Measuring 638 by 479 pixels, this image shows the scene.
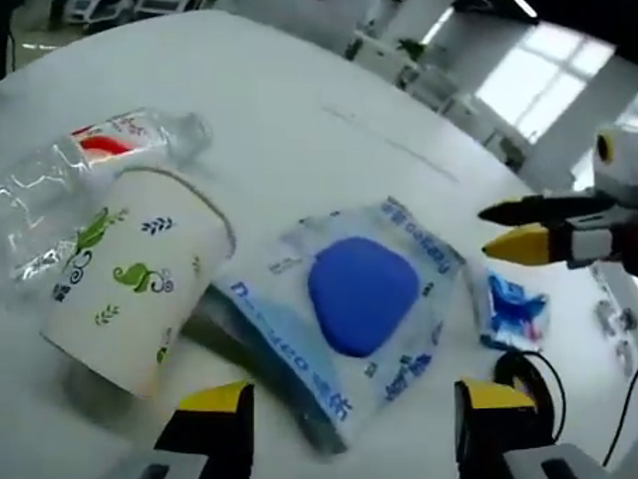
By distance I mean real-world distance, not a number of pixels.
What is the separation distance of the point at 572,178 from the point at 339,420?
182.7 centimetres

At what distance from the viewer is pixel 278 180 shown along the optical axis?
0.26 meters

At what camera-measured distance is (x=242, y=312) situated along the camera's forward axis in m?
0.14

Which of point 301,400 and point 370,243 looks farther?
point 370,243

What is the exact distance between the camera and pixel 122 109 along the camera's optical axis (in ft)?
0.75

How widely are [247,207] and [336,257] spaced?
0.08m

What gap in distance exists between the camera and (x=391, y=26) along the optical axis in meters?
4.18

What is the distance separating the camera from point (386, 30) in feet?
13.95

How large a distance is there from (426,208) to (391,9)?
548.6 cm

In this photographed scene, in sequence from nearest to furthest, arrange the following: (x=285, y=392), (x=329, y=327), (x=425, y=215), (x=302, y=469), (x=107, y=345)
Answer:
(x=107, y=345)
(x=302, y=469)
(x=285, y=392)
(x=329, y=327)
(x=425, y=215)

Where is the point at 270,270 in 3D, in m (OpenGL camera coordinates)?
(-0.029, -0.018, -0.176)

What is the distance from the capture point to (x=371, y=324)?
7.33 inches

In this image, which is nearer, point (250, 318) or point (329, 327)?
point (250, 318)

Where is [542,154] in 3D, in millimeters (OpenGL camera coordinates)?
(1098, 447, -1142)

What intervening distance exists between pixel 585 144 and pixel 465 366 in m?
3.07

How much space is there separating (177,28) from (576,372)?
971 mm

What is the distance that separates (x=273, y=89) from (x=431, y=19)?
5.56 metres

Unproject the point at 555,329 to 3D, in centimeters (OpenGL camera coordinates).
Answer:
(36.6, -13.6, -34.2)

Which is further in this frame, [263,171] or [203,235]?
[263,171]

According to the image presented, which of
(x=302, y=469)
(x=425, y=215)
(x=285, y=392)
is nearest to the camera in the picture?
(x=302, y=469)

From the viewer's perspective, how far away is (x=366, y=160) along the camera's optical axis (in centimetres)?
37.1

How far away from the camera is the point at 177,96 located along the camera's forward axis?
0.28 m

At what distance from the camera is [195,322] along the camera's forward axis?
14.4cm
